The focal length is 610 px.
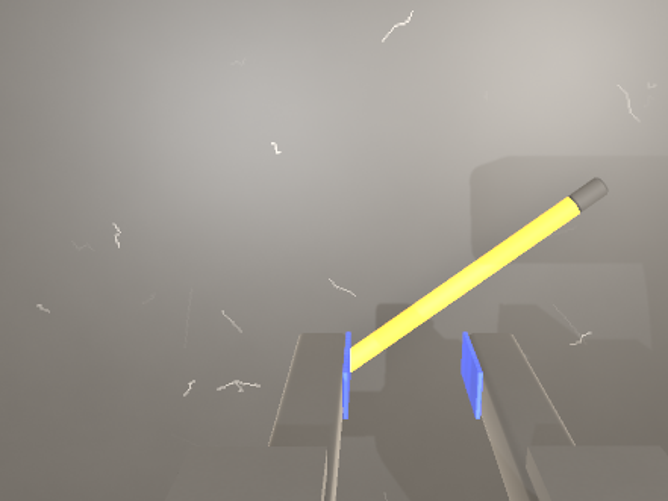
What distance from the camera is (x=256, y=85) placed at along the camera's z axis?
0.228 m

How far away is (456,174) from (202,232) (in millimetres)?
101

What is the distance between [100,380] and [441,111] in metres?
0.171

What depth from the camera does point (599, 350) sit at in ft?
0.787

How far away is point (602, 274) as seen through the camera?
234mm

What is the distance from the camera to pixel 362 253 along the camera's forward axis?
23.7 cm

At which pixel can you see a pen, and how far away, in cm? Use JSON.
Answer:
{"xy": [477, 271], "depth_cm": 22.8}

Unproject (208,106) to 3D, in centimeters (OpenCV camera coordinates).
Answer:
(-4.6, -5.3, 23.0)

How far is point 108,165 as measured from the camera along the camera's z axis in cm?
23.6

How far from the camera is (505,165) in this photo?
0.229 metres

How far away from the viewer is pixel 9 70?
0.760 feet

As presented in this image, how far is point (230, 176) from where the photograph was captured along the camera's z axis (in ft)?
0.769

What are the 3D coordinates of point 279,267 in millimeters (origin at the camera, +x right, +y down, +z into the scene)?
(-21, 7, 240)
